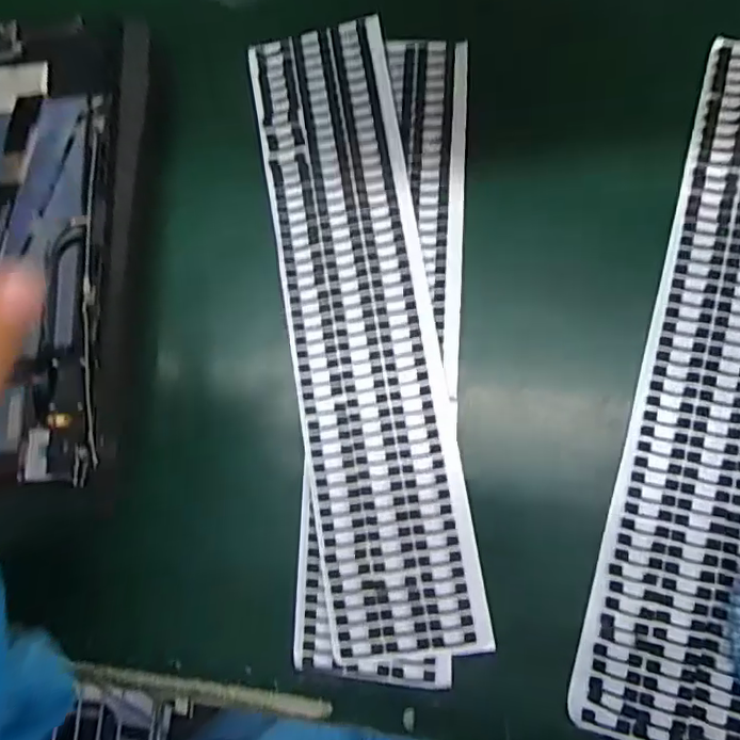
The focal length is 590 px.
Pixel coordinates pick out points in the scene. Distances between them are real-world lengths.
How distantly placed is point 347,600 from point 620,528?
4.99 inches

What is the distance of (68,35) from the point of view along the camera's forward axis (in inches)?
12.17

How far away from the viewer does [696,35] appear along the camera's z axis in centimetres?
28.7

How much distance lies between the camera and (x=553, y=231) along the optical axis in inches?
11.35

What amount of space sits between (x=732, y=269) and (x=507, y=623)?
18.9 centimetres

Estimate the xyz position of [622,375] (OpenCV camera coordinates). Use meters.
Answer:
(0.116, 0.003, 0.272)

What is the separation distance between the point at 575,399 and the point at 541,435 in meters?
0.023

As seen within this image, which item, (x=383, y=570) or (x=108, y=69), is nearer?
(x=383, y=570)

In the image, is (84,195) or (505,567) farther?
(84,195)

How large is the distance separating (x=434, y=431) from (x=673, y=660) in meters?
0.139

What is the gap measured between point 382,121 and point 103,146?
5.60 inches

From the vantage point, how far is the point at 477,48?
0.303m

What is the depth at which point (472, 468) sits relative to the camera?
0.901ft

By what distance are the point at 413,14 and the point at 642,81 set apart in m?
0.121

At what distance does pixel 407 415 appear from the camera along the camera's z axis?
28.0cm

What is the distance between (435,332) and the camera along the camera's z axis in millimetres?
285

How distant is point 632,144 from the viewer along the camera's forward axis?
0.947ft

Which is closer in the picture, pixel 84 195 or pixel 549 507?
pixel 549 507

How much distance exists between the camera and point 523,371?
11.00 inches

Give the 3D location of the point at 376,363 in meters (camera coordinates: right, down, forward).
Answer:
(0.003, -0.003, 0.285)

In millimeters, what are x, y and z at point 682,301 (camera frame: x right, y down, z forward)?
(144, -32, 271)
